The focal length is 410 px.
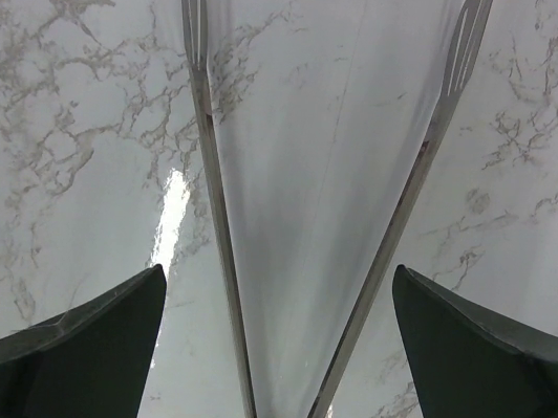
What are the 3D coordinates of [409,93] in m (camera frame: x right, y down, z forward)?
(0.067, -0.059, 0.212)

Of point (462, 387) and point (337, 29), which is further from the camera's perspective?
point (337, 29)

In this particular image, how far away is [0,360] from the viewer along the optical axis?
7.0cm

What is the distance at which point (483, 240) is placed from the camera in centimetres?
21.4

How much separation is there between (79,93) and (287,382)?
0.191 m

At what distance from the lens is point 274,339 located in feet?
0.724

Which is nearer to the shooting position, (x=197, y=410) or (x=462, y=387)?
(x=462, y=387)

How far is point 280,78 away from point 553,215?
160 mm

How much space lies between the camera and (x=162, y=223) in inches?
8.65

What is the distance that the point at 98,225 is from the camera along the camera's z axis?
22.1 cm

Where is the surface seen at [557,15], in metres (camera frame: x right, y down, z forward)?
(0.141, -0.098, 0.208)

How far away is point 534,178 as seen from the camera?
0.212 metres

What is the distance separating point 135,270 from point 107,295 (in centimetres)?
11.0

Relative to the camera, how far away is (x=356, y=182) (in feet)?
0.705

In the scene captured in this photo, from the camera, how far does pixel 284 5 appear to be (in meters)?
0.212

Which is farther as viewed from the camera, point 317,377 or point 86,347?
point 317,377

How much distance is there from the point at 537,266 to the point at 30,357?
0.230m

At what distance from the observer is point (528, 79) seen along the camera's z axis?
209mm

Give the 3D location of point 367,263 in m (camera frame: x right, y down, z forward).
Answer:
(0.047, 0.029, 0.217)

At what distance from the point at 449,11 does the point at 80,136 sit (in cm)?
20.2

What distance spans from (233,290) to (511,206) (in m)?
0.153
